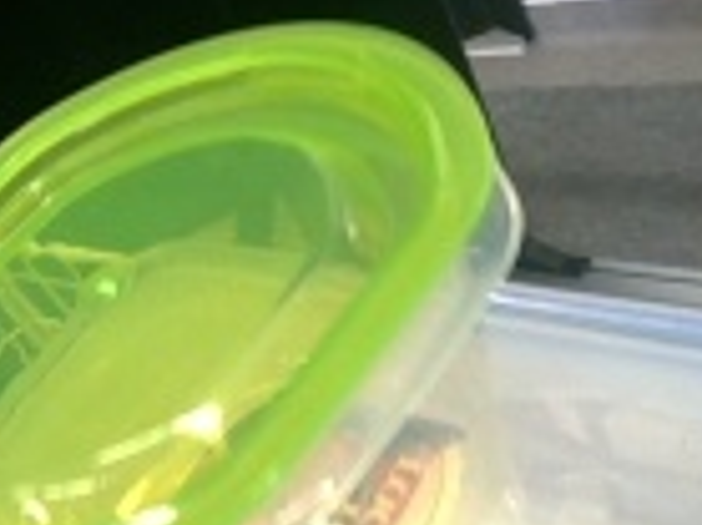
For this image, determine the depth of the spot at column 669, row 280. 1.448 m
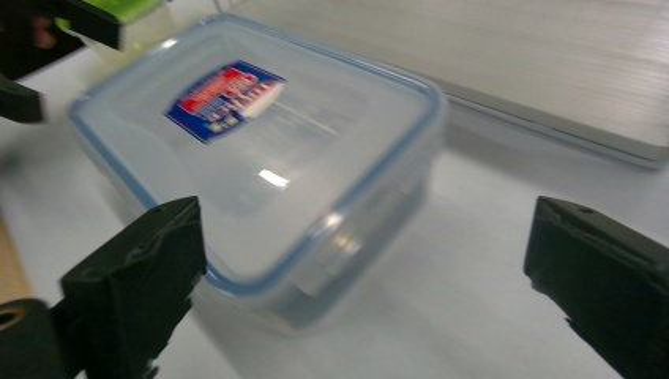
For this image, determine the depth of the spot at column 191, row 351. 0.171 m
